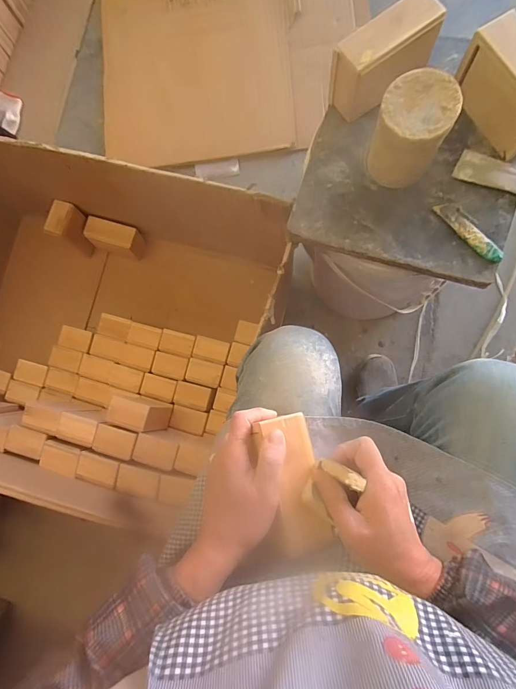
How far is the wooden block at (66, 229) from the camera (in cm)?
84.2
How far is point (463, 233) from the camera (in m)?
0.443
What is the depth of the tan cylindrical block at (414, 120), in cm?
42.4
